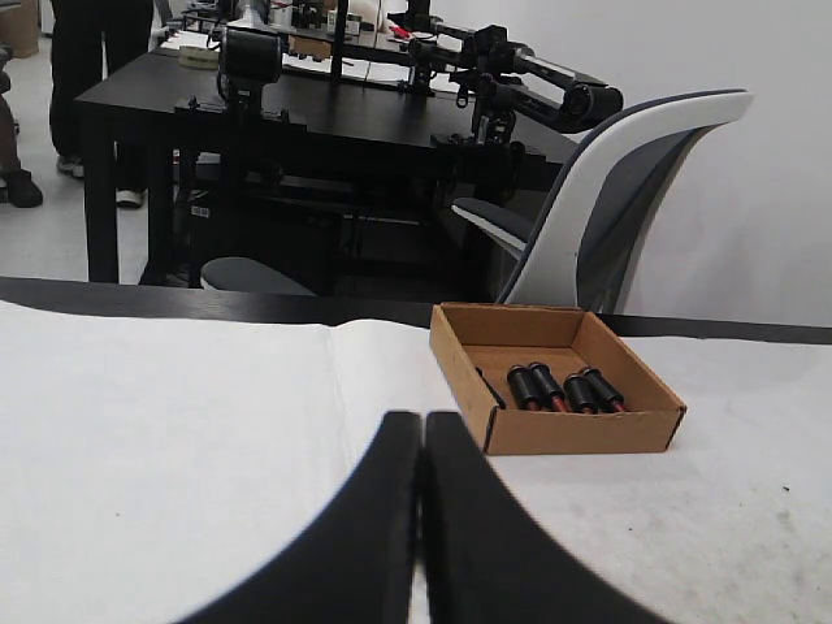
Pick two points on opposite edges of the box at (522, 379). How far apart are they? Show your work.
Real size ≈ 16.6 cm
Endpoints: (447, 379), (661, 379)
Size in pixels = 661 − 447 = 214 px
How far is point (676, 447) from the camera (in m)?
0.492
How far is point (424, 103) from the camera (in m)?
1.780
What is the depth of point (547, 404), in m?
0.497
